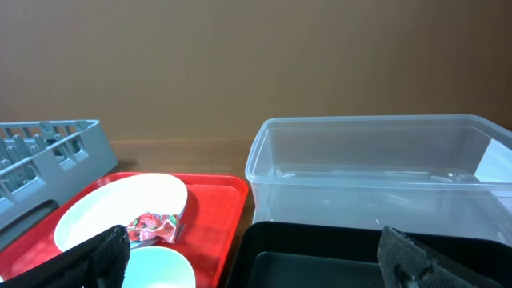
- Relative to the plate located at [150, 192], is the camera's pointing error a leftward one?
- No
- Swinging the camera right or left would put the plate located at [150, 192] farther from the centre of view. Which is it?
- Right
